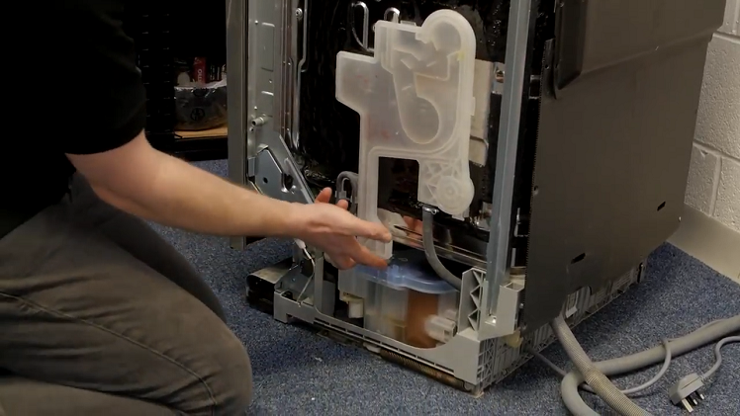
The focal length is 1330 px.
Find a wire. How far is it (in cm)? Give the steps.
Pixel: (624, 390)
Edges: (529, 353), (665, 374)
Size in pixels = √((665 − 529)² + (374 − 353)²) = 138 px
True size ≈ 20.2 cm
Distance from the camera = focal length × true size / size in pixels = 1330 × 20.2 / 138 = 194.7 cm
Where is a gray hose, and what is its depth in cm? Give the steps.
Pixel: (432, 250)
Edges: (421, 209), (458, 291)
Size in pixels = √((458 − 421)² + (291 − 209)²) = 90 px
True size ≈ 12.5 cm
Distance from the camera = focal length × true size / size in pixels = 1330 × 12.5 / 90 = 184.7 cm
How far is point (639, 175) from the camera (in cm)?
198.1
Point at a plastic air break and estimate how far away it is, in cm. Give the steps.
Pixel: (414, 109)
Edges: (388, 257), (416, 26)
Size in pixels = √((416 − 388)² + (257 − 26)²) = 233 px
True size ≈ 31.6 cm
Distance from the camera = focal length × true size / size in pixels = 1330 × 31.6 / 233 = 180.4 cm
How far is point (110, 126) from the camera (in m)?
1.41
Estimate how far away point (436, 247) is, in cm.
188.5
